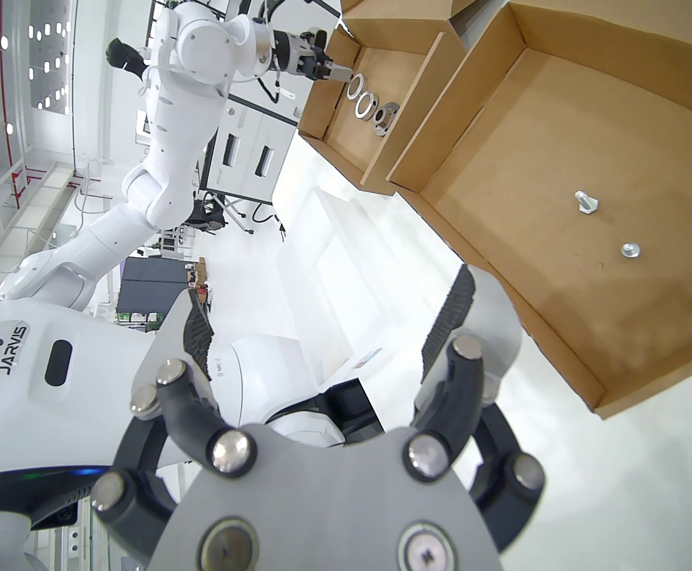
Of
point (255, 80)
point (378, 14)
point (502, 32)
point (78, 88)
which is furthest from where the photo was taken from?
point (78, 88)

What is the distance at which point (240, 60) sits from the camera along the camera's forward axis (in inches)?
14.40

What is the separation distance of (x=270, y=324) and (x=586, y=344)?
231.2 centimetres

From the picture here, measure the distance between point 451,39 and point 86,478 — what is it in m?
0.743

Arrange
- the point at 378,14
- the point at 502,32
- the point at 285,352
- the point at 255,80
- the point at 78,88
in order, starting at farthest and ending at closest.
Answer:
the point at 78,88, the point at 255,80, the point at 285,352, the point at 378,14, the point at 502,32

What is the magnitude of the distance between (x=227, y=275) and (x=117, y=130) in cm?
422.0

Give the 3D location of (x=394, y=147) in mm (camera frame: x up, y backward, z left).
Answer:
(186, -364, -88)

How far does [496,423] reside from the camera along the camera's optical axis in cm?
7.3

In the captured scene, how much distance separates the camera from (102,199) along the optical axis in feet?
16.374

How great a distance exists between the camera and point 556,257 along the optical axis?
9.42 inches

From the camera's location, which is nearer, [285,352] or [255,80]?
[285,352]

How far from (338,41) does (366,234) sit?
42.4cm

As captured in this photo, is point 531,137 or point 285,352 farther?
point 285,352

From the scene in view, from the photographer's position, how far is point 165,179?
44.5 centimetres

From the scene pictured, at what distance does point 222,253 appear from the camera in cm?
375.4

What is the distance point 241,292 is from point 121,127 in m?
4.750

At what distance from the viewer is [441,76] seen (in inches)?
12.63

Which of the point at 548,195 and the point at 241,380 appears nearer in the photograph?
the point at 548,195

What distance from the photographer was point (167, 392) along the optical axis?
0.072 meters

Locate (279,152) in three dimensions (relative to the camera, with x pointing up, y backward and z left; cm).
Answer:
(49.8, -102.4, 21.7)

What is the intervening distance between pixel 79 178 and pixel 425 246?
7.180 metres

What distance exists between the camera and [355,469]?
0.180 feet

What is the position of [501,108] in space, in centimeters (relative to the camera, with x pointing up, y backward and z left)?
(20.1, -29.0, -20.1)
